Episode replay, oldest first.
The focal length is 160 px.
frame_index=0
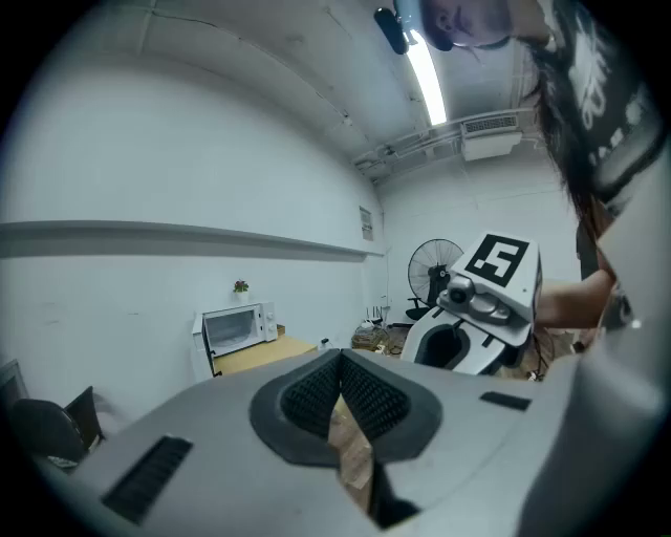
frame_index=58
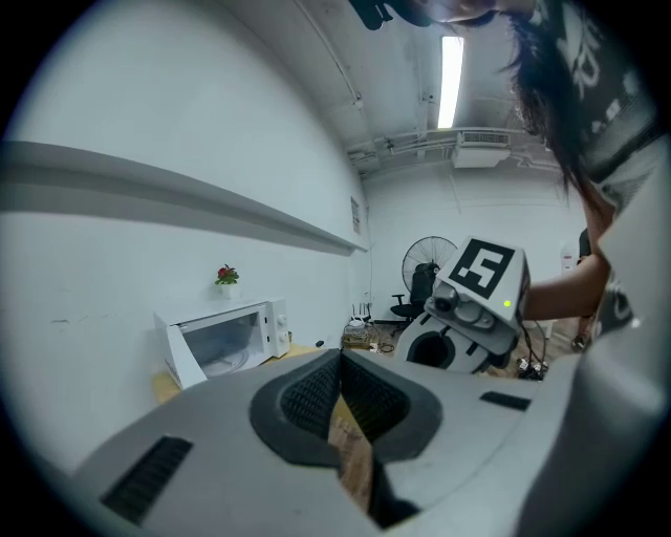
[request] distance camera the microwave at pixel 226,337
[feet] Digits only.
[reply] 2.1
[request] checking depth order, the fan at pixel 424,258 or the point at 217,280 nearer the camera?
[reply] point at 217,280
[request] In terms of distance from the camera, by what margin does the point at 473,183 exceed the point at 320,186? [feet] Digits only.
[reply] 2.8
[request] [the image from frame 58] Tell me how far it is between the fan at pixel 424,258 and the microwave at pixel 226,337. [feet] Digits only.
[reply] 7.0
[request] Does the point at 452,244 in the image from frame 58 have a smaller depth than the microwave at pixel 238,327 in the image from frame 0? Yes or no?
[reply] no
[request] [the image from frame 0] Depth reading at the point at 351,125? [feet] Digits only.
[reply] 5.4
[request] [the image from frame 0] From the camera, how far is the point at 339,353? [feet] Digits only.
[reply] 0.3
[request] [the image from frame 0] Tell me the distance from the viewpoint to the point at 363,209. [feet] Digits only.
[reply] 8.6
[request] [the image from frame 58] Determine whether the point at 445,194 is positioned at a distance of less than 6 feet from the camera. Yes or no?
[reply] no
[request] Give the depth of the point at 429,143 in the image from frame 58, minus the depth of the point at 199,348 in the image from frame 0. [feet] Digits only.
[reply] 5.8
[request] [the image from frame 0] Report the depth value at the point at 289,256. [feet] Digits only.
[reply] 5.0
